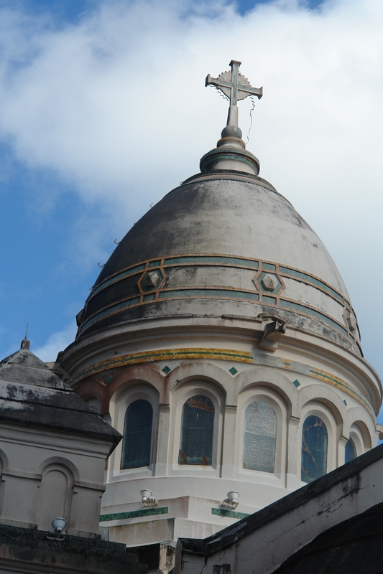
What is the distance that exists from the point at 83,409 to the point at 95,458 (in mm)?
907

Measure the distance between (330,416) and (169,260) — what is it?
556cm

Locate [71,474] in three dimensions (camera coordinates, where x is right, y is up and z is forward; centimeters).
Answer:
(-200, -313, 1881)

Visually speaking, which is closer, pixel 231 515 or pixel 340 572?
pixel 340 572

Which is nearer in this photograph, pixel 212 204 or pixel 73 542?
pixel 73 542

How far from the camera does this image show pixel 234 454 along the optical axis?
82.9 feet

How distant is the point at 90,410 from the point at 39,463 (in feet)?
4.68

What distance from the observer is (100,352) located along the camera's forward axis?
90.7 feet

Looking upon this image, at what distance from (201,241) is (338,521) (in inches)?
511

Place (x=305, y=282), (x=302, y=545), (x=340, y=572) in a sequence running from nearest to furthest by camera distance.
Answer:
(x=340, y=572) → (x=302, y=545) → (x=305, y=282)

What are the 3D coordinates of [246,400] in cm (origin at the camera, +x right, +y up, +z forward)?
(128, -262, 2614)

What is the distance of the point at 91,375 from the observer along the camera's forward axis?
90.5 feet

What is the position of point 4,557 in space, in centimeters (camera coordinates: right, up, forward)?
(-274, -397, 1652)

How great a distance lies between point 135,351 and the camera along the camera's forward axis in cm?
2691

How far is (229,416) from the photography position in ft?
84.4

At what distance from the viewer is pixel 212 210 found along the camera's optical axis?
95.9 ft

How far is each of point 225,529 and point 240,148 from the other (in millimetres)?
17913

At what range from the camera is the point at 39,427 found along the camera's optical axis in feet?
61.8

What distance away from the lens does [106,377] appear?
27125mm

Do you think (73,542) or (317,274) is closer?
(73,542)

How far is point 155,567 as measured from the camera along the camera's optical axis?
2159 centimetres

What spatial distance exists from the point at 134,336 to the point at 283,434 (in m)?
4.25

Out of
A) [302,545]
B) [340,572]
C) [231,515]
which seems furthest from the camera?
[231,515]
